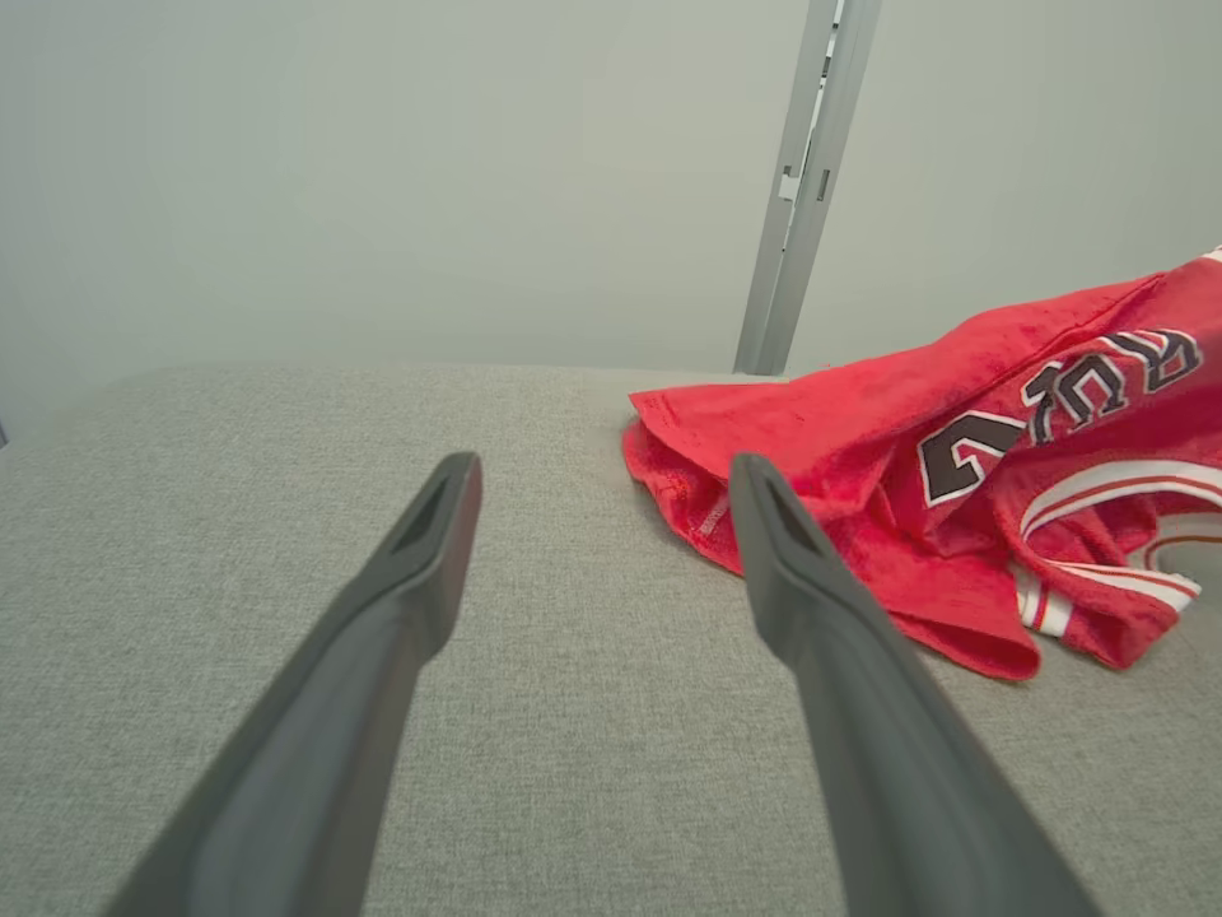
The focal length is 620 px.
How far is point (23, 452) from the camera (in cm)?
35.8
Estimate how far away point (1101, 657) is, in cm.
25.8
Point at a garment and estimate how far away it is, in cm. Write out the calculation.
Position in the image: (1153, 412)
Edge pixels: (1005, 308), (1118, 667)
Size in the image = √((1118 − 1005)² + (667 − 308)²) = 376 px
Physical size ≈ 16.8 cm
Depth = focal length × physical size ÷ size in the image = 620 × 16.8 ÷ 376 = 27.7 cm
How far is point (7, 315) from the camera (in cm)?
71.0
